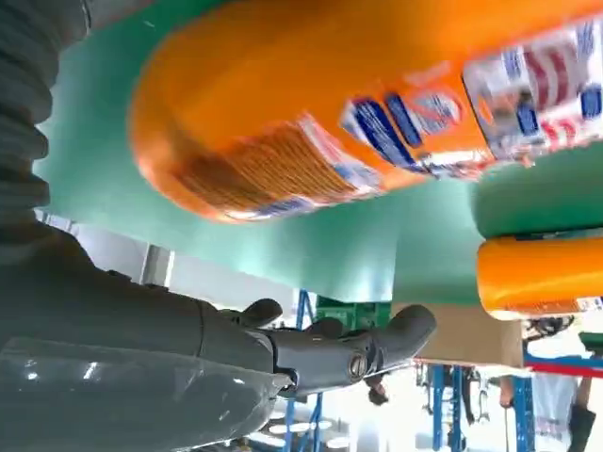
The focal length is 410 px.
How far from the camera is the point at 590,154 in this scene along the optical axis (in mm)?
231

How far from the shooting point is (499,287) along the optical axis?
36.3 centimetres

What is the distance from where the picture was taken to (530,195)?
0.958ft

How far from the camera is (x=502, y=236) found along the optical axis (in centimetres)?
38.1
